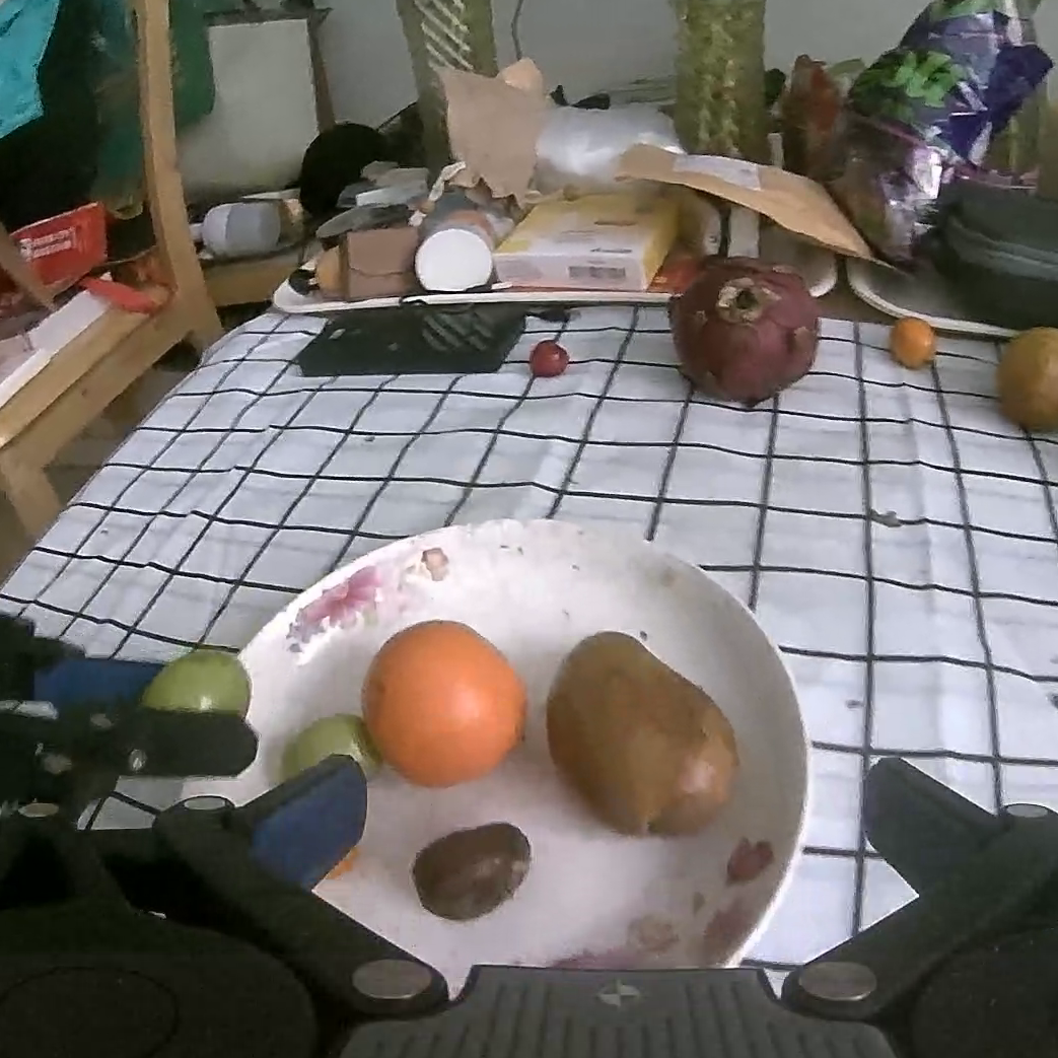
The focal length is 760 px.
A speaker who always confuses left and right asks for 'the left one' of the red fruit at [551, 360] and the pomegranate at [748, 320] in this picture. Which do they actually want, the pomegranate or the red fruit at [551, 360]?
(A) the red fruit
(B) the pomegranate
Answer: B
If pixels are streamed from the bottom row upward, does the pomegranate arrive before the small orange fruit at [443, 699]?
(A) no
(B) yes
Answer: A
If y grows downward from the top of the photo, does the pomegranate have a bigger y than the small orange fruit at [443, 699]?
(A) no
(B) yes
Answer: A
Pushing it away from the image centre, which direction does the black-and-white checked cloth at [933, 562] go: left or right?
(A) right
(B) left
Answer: A
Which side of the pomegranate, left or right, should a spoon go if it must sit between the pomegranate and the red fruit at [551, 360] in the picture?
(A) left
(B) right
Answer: A
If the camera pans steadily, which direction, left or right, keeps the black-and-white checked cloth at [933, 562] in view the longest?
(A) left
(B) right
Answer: B
